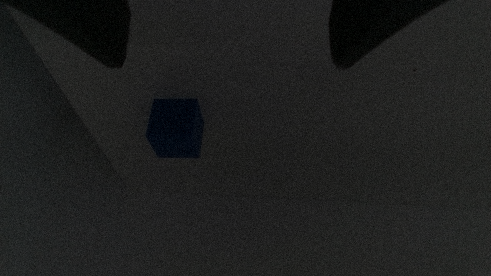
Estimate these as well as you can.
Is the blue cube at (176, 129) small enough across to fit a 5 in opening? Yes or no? yes
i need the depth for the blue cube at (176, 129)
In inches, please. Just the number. 14.9
